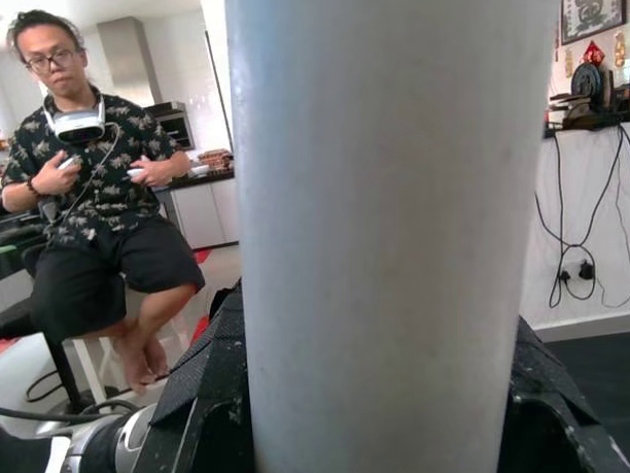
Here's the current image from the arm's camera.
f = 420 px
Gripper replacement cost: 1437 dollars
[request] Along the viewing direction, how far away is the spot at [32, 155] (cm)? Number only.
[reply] 134
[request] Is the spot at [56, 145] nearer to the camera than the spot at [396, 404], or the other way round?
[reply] spot at [396, 404]
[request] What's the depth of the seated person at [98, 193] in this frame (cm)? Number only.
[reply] 140
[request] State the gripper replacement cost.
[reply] The gripper replacement cost is 1437 dollars.
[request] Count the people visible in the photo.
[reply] One person
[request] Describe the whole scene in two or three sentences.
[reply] A large, pale grey cylindrical object fills the middle of the view, with dark gripper parts on either side of its lower end. On the left, a barefoot person in a patterned dark shirt and black shorts sits with a white headset around the neck and white controllers in hand. Behind are kitchen cabinets, and on the right cables hang down a white wall.
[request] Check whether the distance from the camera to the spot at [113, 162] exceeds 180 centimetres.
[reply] No.
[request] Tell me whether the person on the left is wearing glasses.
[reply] Yes, they are.
